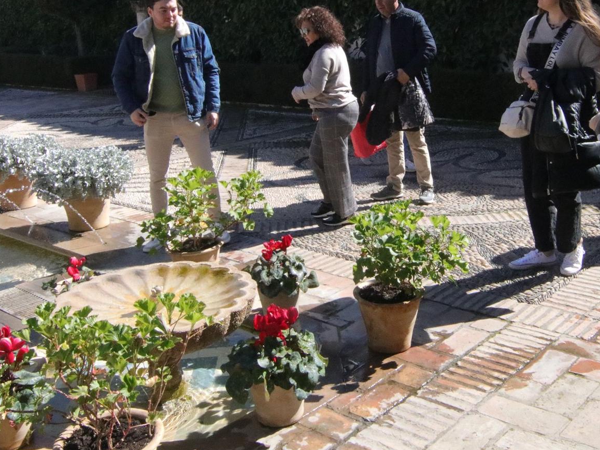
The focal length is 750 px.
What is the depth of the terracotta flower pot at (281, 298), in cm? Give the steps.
Edge pixels: (257, 292), (299, 295)
True span ≈ 20.6 cm
Span in the image = √((299 - 257)² + (295 - 292)²) = 42 px
Depth = focal length · true span / span in the image = 750 · 20.6 / 42 = 367.9 cm
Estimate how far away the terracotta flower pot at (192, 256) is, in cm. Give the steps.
Edge pixels: (169, 255), (221, 246)
True span ≈ 29.1 cm
Span in the image = √((221 - 169)² + (255 - 246)²) = 53 px
Depth = focal length · true span / span in the image = 750 · 29.1 / 53 = 411.8 cm
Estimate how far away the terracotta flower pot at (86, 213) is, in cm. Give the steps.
Edge pixels: (63, 205), (110, 205)
True span ≈ 33.5 cm
Span in the image = 110 - 63 = 47 px
Depth = focal length · true span / span in the image = 750 · 33.5 / 47 = 534.6 cm
